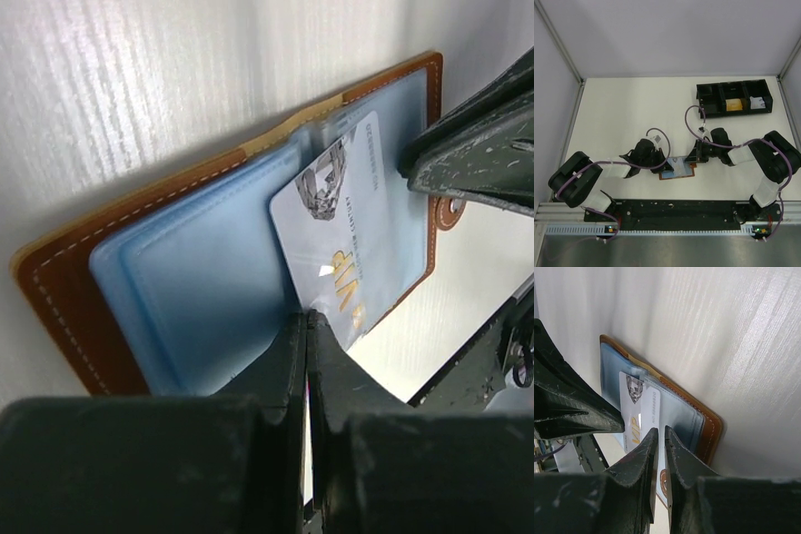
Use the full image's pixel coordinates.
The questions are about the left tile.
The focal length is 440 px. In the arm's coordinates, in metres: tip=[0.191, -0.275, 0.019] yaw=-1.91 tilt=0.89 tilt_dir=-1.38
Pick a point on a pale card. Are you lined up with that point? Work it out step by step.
Pale card: at (333, 238)
Spot straight below the gripper: (289, 313)
Gap right in the picture ≈ 0.011 m
Gap up in the picture ≈ 0.028 m
Picture right, in the arm's axes = (cos(yaw), sin(yaw)) = (cos(-1.91), sin(-1.91)) = (-0.333, -0.943)
Picture up, in the arm's axes = (-sin(yaw), cos(yaw)) = (0.943, -0.333)
Move = gap right × picture right + gap up × picture up = 0.011 × (-0.333, -0.943) + 0.028 × (0.943, -0.333) = (0.023, -0.020) m
Goal = tip + move = (0.191, -0.275) + (0.023, -0.020) = (0.214, -0.295) m
Length of the move = √(0.023² + (-0.020)²) = 0.030 m
Lined up (within 0.02 m)? 0.030 ≥ 0.02, so no
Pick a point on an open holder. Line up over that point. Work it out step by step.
Open holder: at (60, 295)
Spot straight below the gripper: (289, 313)
Gap right in the picture ≈ -0.070 m
Gap up in the picture ≈ 0.040 m
Picture right, in the arm's axes = (cos(yaw), sin(yaw)) = (cos(-1.91), sin(-1.91)) = (-0.333, -0.943)
Picture up, in the arm's axes = (-sin(yaw), cos(yaw)) = (0.943, -0.333)
Move = gap right × picture right + gap up × picture up = -0.070 × (-0.333, -0.943) + 0.040 × (0.943, -0.333) = (0.061, 0.053) m
Goal = tip + move = (0.191, -0.275) + (0.061, 0.053) = (0.252, -0.222) m
Length of the move = √(0.061² + 0.053²) = 0.081 m
Lined up already (within 0.02 m)? 0.081 ≥ 0.02, so no
